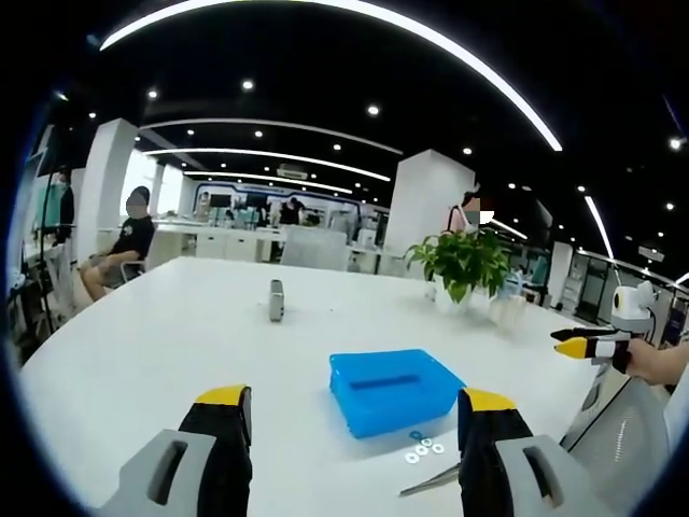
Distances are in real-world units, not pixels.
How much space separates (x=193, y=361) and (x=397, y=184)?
394.0 cm

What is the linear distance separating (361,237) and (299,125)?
2.187m

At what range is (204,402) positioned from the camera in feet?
0.242

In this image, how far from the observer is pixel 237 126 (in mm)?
2945

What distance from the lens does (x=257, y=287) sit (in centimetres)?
69.9

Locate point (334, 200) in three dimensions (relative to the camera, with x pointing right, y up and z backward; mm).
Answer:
(-532, 1858, -5091)

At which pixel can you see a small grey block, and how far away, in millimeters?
(277, 301), 474 millimeters

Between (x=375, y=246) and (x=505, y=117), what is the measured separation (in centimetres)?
280.1

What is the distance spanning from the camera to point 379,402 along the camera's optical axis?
291 millimetres

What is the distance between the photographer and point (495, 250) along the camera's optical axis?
0.688 metres

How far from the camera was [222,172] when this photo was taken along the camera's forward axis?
187.31 inches

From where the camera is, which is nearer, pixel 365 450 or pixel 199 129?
pixel 365 450

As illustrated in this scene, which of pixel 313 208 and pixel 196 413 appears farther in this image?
pixel 313 208

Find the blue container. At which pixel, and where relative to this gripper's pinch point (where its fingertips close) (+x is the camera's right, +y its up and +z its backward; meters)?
(393, 389), offset (0.054, -0.113, -0.210)

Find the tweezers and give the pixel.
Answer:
(431, 483)

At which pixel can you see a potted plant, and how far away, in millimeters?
(465, 264), 648 millimeters

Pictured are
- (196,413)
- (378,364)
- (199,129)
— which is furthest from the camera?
(199,129)

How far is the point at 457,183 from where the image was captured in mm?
3014

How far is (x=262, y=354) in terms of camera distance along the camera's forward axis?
35.3cm

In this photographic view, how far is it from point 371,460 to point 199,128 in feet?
16.054

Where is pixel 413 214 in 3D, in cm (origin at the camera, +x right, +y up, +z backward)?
(83.0, 95.0, -314.6)
